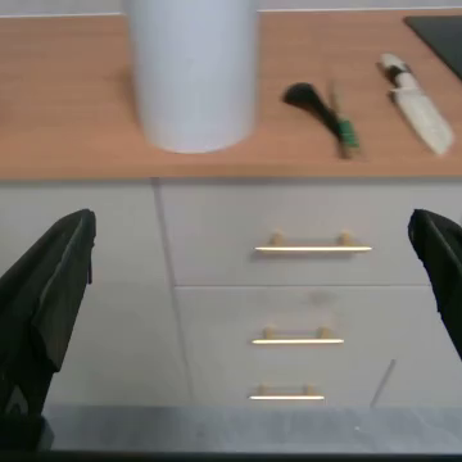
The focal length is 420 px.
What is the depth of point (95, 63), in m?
0.665
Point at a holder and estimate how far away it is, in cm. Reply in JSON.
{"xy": [191, 71], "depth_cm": 39.8}
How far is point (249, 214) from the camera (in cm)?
50.5
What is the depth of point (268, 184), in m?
0.472
